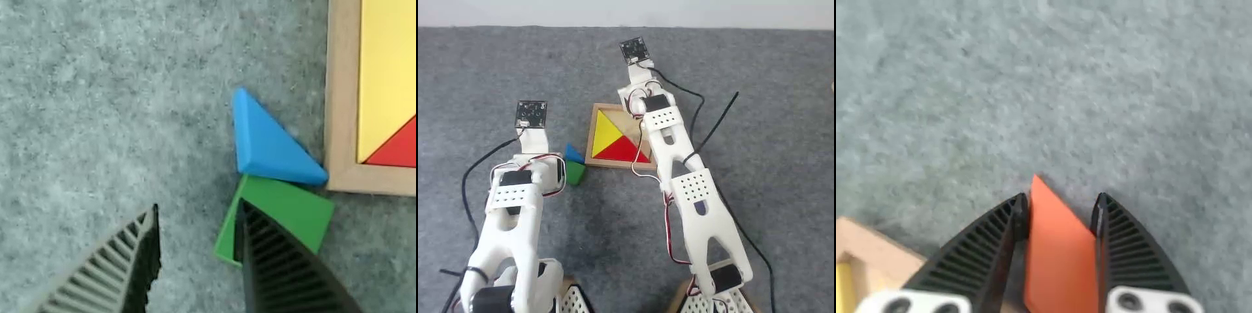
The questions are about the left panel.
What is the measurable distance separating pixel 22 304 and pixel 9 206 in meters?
0.038

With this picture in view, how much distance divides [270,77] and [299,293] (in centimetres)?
9.8

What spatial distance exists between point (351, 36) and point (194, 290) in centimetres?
11.5

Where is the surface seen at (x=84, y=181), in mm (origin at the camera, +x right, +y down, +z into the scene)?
(-48, 10, 163)

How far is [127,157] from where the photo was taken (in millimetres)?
164

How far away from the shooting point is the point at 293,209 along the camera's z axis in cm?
15.0

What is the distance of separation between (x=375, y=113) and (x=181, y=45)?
0.080 m

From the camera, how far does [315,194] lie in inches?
6.41

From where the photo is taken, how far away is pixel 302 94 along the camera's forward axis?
0.549ft

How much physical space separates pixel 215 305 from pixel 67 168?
0.078m

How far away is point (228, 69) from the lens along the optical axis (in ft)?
0.552

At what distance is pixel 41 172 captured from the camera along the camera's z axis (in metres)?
0.163

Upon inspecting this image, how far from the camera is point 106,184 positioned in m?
0.163

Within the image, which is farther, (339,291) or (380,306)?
(380,306)

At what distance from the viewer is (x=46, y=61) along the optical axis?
0.550 feet

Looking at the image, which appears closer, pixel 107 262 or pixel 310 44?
pixel 107 262

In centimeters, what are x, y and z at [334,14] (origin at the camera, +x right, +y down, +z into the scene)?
(4.9, -5.5, 16.2)

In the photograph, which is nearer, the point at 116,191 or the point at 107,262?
the point at 107,262

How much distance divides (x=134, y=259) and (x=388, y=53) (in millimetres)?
123

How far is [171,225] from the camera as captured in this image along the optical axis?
0.529 feet

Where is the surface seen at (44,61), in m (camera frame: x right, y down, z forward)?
(-0.066, -0.038, 0.168)
